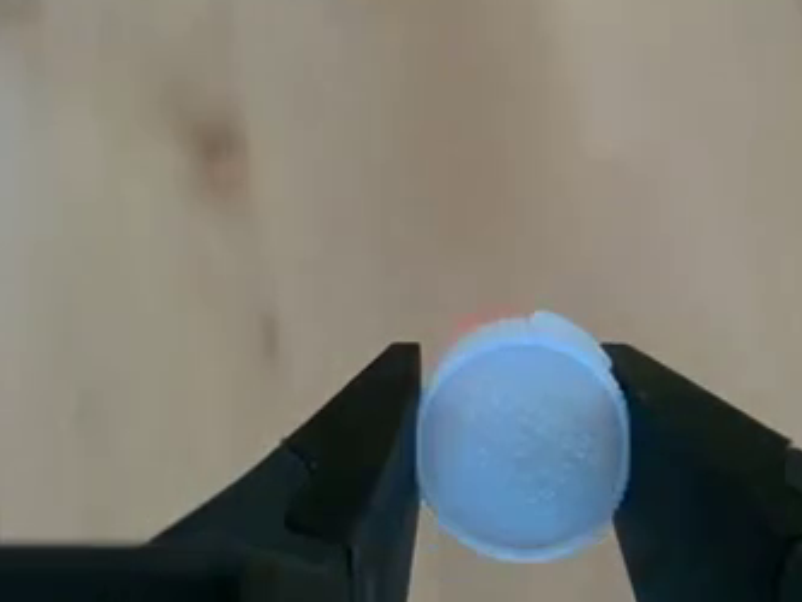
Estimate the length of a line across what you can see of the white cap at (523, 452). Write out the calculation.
True size ≈ 2.6 cm
Edge pixels: (523, 319), (523, 559)
Size in the image = 559 - 319 = 240 px
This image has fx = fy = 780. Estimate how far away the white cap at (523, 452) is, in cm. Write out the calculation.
Depth = focal length · true size / size in the image = 780 · 2.6 / 240 = 8.4 cm
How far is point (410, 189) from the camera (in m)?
0.325
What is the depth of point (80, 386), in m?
0.341
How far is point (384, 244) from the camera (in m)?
0.323
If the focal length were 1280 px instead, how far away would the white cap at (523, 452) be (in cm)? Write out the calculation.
Depth = focal length · true size / size in the image = 1280 · 2.6 / 240 = 13.9 cm
